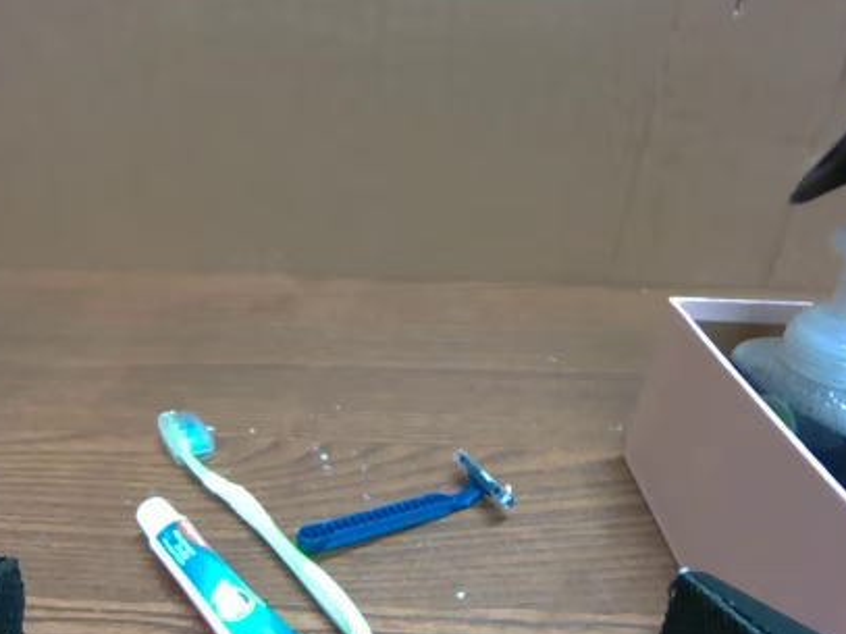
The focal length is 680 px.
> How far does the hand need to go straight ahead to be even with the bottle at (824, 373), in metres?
0.161
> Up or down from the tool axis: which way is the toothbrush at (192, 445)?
down
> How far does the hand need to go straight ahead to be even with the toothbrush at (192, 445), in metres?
0.249
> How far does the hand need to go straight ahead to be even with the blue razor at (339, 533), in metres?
0.183
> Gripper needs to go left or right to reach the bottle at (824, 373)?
right
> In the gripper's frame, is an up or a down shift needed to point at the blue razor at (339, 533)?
down
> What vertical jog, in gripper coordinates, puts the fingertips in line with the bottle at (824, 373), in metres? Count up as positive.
-0.048
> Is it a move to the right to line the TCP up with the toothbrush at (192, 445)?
no
